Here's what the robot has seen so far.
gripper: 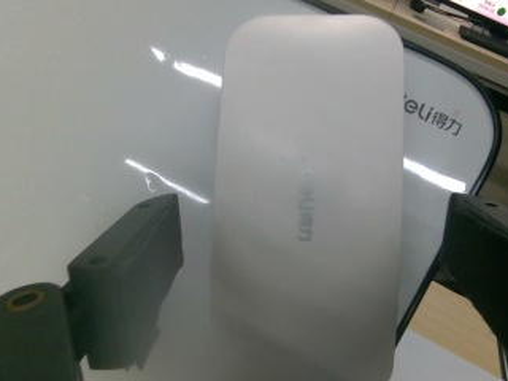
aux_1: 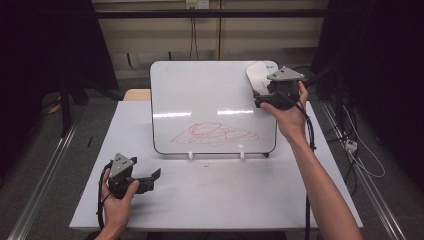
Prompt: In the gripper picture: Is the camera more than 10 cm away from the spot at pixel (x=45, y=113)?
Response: yes

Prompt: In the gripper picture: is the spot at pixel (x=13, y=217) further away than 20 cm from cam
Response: no

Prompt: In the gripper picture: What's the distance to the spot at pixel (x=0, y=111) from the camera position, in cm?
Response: 16.4

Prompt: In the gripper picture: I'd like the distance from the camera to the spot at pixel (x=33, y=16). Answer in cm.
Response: 16.1

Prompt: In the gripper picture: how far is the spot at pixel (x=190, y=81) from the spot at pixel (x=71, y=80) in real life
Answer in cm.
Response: 5.6

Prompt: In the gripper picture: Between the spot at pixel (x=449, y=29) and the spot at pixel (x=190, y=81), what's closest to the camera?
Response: spot at pixel (x=190, y=81)

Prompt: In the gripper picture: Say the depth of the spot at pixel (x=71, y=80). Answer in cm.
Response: 15.8

